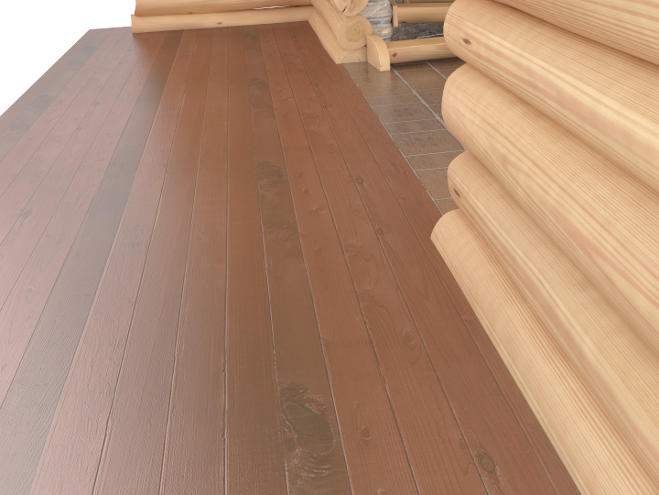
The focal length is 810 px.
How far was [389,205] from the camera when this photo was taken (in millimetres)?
4482

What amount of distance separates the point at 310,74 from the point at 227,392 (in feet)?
17.3

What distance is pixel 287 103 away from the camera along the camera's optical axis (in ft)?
22.2

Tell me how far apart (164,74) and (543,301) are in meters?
6.23

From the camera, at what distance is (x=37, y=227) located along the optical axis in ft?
14.9

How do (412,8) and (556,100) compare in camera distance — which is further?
(412,8)

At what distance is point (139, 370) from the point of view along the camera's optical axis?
3115 millimetres

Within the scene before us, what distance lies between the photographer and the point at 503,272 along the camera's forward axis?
3274 millimetres

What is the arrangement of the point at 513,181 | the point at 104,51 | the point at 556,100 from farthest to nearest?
the point at 104,51 > the point at 513,181 > the point at 556,100

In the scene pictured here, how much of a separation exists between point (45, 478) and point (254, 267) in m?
1.52

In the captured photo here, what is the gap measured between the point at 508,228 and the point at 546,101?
0.71m

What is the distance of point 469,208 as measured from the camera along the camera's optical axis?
3572 mm

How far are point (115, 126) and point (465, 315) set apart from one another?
401 cm

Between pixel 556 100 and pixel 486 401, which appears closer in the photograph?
pixel 556 100

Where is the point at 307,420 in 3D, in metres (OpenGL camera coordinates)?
(-0.07, -0.58, -2.75)

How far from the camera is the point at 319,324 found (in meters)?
3.33

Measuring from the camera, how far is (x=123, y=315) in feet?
11.6

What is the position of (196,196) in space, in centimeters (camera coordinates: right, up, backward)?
(-78, 30, -483)

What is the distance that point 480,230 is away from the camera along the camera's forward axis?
343cm

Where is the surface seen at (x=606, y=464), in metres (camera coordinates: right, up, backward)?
(0.77, -0.61, -2.25)

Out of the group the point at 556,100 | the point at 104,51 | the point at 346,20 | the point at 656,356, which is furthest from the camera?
the point at 104,51

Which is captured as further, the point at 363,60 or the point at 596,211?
the point at 363,60

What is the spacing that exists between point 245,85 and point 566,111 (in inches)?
215
